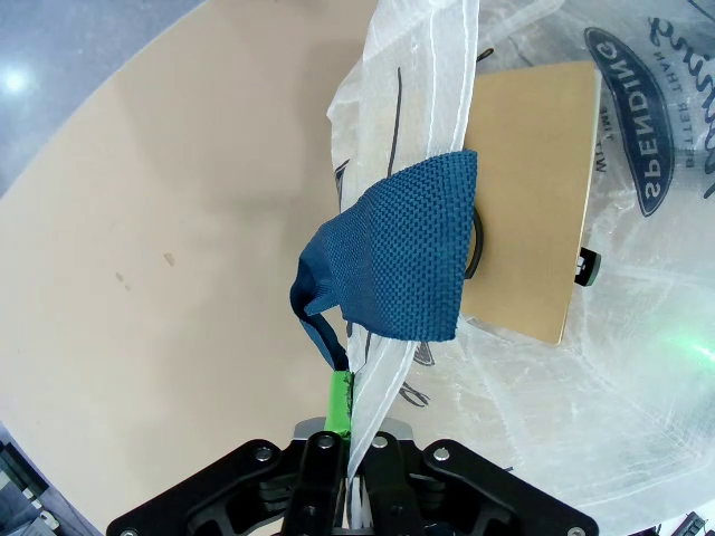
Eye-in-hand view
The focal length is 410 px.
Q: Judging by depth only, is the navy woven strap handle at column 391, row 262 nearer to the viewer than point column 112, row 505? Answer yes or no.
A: Yes
